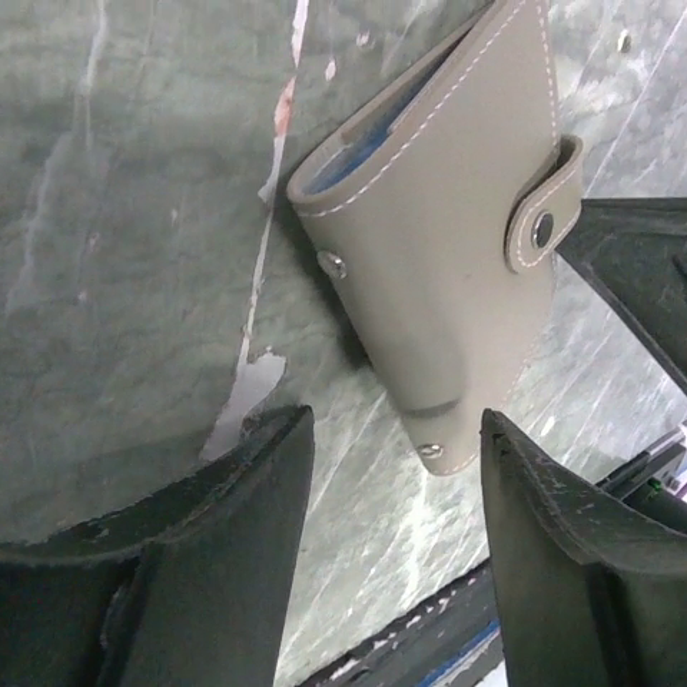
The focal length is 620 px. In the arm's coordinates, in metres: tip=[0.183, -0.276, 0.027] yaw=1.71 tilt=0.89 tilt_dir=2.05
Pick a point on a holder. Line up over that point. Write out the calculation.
Holder: pixel (444, 272)
Going straight down, the gripper lands at: (343, 388)
Gap right in the image ≈ 0.016 m
Gap up in the image ≈ 0.034 m
Image right, in the arm's axes = (cos(yaw), sin(yaw)) = (cos(1.71), sin(1.71)) = (-0.139, 0.990)
Image up, in the arm's axes = (-sin(yaw), cos(yaw)) = (-0.990, -0.139)
Move = gap right × image right + gap up × image up = 0.016 × (-0.139, 0.990) + 0.034 × (-0.990, -0.139) = (-0.036, 0.011) m
Goal = tip + move = (0.183, -0.276) + (-0.036, 0.011) = (0.147, -0.265) m
Distance to move = √((-0.036)² + 0.011²) = 0.038 m
Lined up to begin with (within 0.02 m)? 0.038 ≥ 0.02, so no
